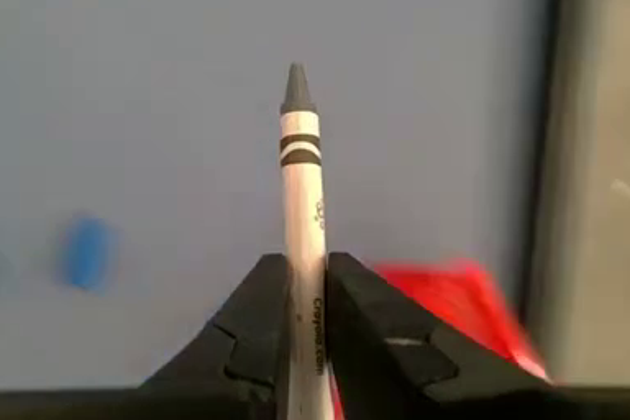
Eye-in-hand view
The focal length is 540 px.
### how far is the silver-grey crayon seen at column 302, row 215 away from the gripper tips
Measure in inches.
0.7in

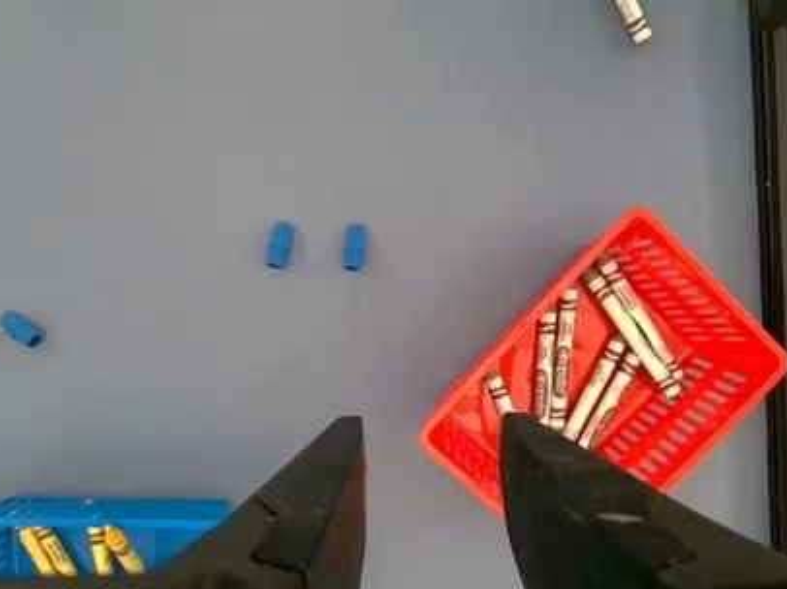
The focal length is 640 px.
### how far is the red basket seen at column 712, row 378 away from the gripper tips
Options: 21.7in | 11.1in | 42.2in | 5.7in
11.1in

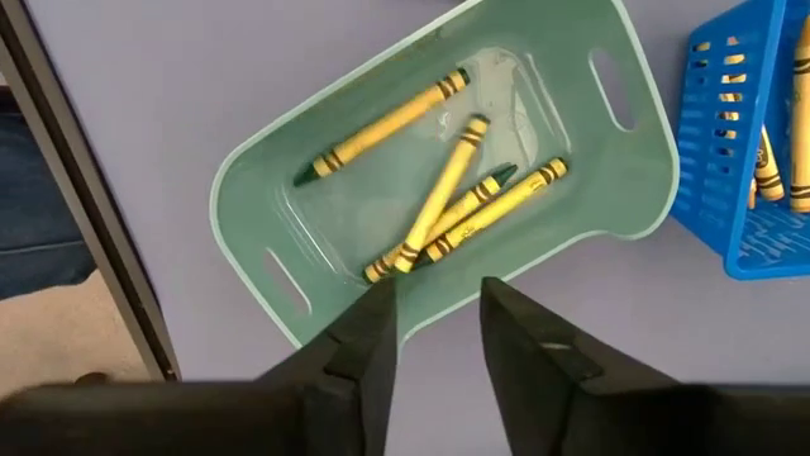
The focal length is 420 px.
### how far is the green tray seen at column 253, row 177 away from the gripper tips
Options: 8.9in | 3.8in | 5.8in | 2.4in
3.8in

